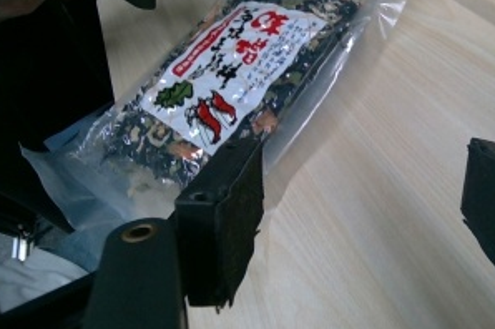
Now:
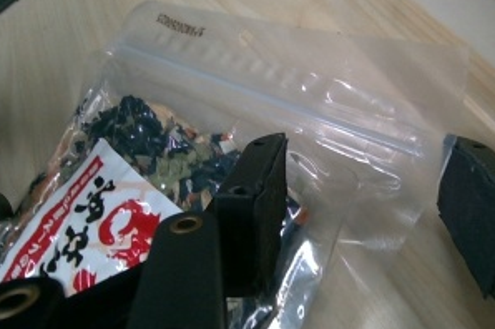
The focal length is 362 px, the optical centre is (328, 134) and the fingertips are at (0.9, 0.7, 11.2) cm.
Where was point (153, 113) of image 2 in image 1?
out of view
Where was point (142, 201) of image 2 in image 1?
[275, 11]
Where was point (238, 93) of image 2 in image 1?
out of view
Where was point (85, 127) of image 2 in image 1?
[228, 2]
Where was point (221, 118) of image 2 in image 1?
out of view
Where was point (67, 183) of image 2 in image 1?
[222, 18]
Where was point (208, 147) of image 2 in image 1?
out of view
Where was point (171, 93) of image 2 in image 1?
out of view
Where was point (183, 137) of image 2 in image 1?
out of view
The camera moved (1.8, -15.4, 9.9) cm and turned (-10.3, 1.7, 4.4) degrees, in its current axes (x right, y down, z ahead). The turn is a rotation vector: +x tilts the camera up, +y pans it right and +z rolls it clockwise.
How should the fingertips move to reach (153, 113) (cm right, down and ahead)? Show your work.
Match in image 1: out of view, so can't triangulate
Depth ≈ 16.0 cm
Right of the camera = (x − centre x) × depth ÷ focal length = (153 − 328) × 16.0 ÷ 362 = -7.7 cm
Down from the camera = (y − centre y) × depth ÷ focal length = (113 − 134) × 16.0 ÷ 362 = -0.9 cm
Offset = (right, down, depth) − fingertips = (-7.7, -0.9, 16.0) − (0.9, 0.7, 11.2) = (-8.6, -1.6, 4.8) cm
Between the fingers? no
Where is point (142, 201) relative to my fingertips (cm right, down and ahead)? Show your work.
Match in image 1: (275, 11)
Lens distortion: small
With the camera's turn undone = (275, 11) rotated by (10.3, -1.7, -4.4) degrees = (246, -63)
Parallax in y = -63 − 201 = -264 px
Pixels from centre = -63 − 134 = -197 px
Depth = (focal length × move down − pixels from centre × move ahead) ÷ parallax = (362 × (-15.4) − (-197) × 9.9) ÷ (-264) = (-5574.8 − (-1950.3)) ÷ (-264) = -3624.5 ÷ (-264) = 13.7 cm
Right of the camera = (x − centre x) × depth ÷ focal length = (142 − 328) × 13.7 ÷ 362 = -7.0 cm
Down from the camera = (y − centre y) × depth ÷ focal length = (201 − 134) × 13.7 ÷ 362 = 2.5 cm
Offset = (right, down, depth) − fingertips = (-7.0, 2.5, 13.7) − (0.9, 0.7, 11.2) = (-7.9, 1.8, 2.5) cm
Between the fingers? no
